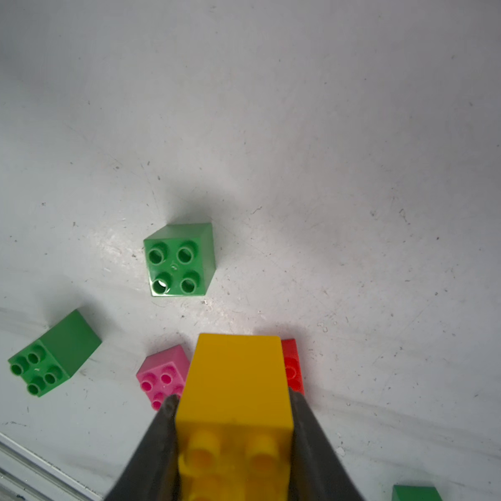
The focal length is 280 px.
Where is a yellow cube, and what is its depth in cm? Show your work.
Position in the image: (234, 421)
Opposite edges: (175, 417), (292, 417)
Apparent size = 292 − 175 = 117 px
Actual size ≈ 3.2 cm
Distance = focal length × actual size / apparent size = 280 × 3.2 / 117 = 7.7 cm
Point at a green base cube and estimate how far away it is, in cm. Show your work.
Position in the image: (47, 362)
Opposite edges: (41, 336), (71, 376)
Apparent size = √((71 − 41)² + (376 − 336)²) = 50 px
Actual size ≈ 3.1 cm
Distance = focal length × actual size / apparent size = 280 × 3.1 / 50 = 17.4 cm
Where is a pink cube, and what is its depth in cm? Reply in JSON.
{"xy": [161, 374], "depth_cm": 19.1}
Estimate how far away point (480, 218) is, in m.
0.167
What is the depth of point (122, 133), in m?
0.175
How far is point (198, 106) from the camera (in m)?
0.166
